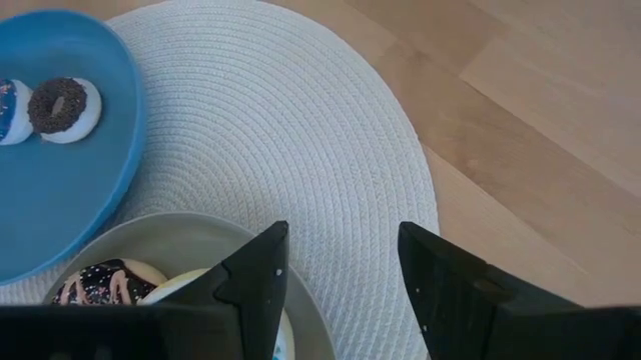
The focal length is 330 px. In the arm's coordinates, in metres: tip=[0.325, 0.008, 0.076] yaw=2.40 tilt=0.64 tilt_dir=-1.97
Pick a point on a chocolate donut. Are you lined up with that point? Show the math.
Chocolate donut: pixel (116, 281)
Going straight down, the gripper lands at: (373, 246)
Gap right in the image: about -0.137 m
Gap up in the image: about -0.020 m
Image right, in the arm's axes = (cos(yaw), sin(yaw)) = (cos(2.40), sin(2.40)) = (-0.737, 0.675)
Image up, in the arm's axes = (-sin(yaw), cos(yaw)) = (-0.675, -0.737)
Move = gap right * image right + gap up * image up = -0.137 * (-0.737, 0.675) + (-0.020) * (-0.675, -0.737) = (0.114, -0.078) m
Target = tip + move = (0.325, 0.008) + (0.114, -0.078) = (0.439, -0.070) m
Length of the move = sqrt(0.114^2 + (-0.078)^2) = 0.138 m
Lined up (within 0.02 m)? 0.138 >= 0.02, so no
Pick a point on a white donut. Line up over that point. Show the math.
White donut: pixel (16, 130)
Going straight down, the gripper lands at: (373, 246)
Gap right in the image: about -0.252 m
Gap up in the image: about 0.083 m
Image right, in the arm's axes = (cos(yaw), sin(yaw)) = (cos(2.40), sin(2.40)) = (-0.737, 0.675)
Image up, in the arm's axes = (-sin(yaw), cos(yaw)) = (-0.675, -0.737)
Move = gap right * image right + gap up * image up = -0.252 * (-0.737, 0.675) + 0.083 * (-0.675, -0.737) = (0.130, -0.231) m
Target = tip + move = (0.325, 0.008) + (0.130, -0.231) = (0.455, -0.223) m
Length of the move = sqrt(0.130^2 + (-0.231)^2) = 0.265 m
Lined up before the move (within 0.02 m)? 0.265 >= 0.02, so no
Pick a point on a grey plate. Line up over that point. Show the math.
Grey plate: pixel (181, 241)
Going straight down, the gripper lands at: (373, 246)
Gap right in the image: about -0.118 m
Gap up in the image: about 0.003 m
Image right, in the arm's axes = (cos(yaw), sin(yaw)) = (cos(2.40), sin(2.40)) = (-0.737, 0.675)
Image up, in the arm's axes = (-sin(yaw), cos(yaw)) = (-0.675, -0.737)
Move = gap right * image right + gap up * image up = -0.118 * (-0.737, 0.675) + 0.003 * (-0.675, -0.737) = (0.085, -0.082) m
Target = tip + move = (0.325, 0.008) + (0.085, -0.082) = (0.410, -0.074) m
Length of the move = sqrt(0.085^2 + (-0.082)^2) = 0.118 m
Lined up before the move (within 0.02 m)? 0.118 >= 0.02, so no
